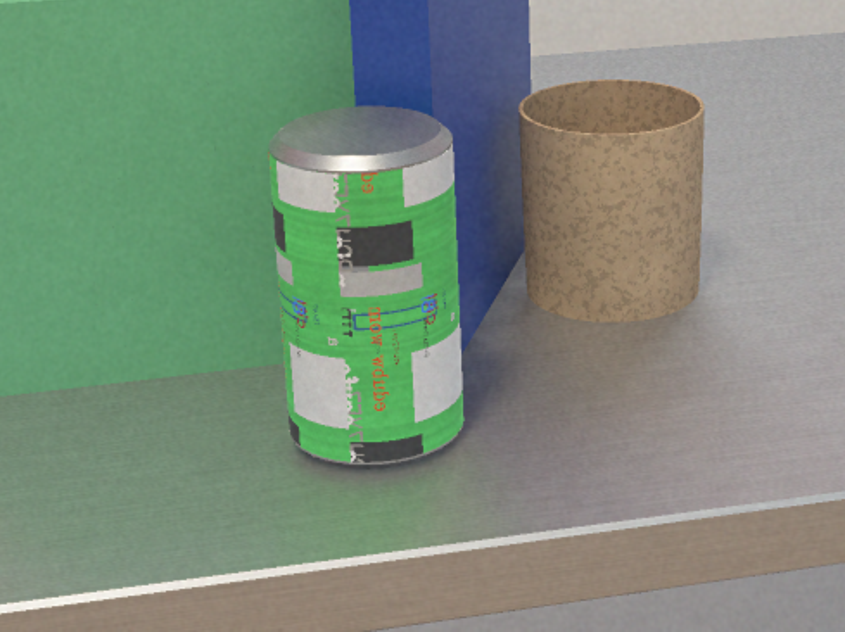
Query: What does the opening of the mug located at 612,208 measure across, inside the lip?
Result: 77 mm
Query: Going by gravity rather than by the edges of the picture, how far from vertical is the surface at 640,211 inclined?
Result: 1°
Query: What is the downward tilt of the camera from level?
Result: 24°
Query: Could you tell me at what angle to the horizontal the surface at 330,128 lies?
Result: 0°
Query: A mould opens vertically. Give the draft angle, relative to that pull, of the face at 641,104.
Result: 1°
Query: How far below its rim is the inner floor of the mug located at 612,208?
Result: 80 mm
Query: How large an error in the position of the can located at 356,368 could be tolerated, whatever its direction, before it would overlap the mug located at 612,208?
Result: 94 mm
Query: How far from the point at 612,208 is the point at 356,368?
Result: 163 mm
